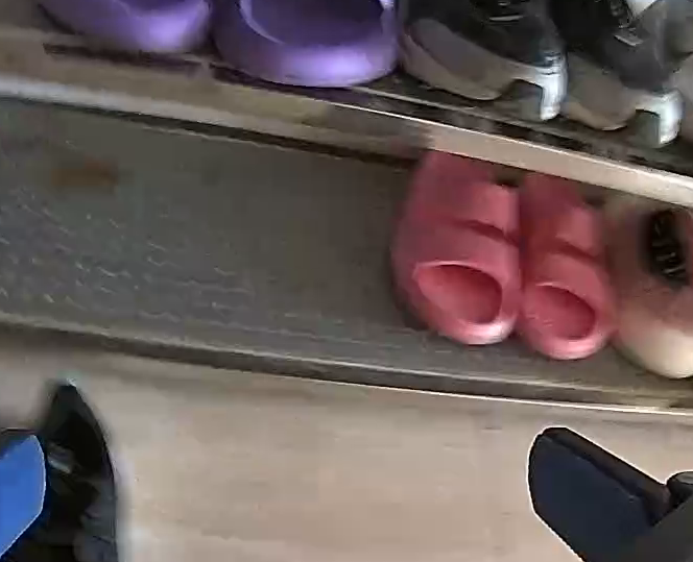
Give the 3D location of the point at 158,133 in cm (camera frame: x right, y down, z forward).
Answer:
(-18.7, -14.7, 74.9)

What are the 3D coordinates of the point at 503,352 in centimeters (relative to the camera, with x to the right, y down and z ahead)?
(13.9, 6.4, 67.5)

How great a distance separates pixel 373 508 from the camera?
0.593 m

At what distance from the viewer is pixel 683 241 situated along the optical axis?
66.0 centimetres

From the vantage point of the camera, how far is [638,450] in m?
0.703

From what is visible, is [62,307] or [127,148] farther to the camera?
[127,148]

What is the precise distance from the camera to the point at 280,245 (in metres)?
0.689

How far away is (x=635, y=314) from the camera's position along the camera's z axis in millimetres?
692

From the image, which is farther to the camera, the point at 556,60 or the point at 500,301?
the point at 500,301

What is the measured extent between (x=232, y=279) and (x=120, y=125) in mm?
223

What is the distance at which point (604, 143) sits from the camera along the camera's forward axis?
1.469 ft

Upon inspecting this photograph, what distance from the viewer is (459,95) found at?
0.432 metres

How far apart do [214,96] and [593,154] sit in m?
0.225

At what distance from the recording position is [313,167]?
777 millimetres

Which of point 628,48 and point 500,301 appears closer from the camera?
point 628,48

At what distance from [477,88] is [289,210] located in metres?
0.342

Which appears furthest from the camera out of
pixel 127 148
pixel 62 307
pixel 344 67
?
pixel 127 148

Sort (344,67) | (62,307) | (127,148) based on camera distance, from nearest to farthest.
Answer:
(344,67), (62,307), (127,148)

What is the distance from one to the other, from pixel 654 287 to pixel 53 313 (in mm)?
523

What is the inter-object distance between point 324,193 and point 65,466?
1.295ft

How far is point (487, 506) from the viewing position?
2.038 feet

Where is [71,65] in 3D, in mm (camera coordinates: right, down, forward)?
(-147, -116, 387)

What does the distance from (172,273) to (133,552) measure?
0.769ft
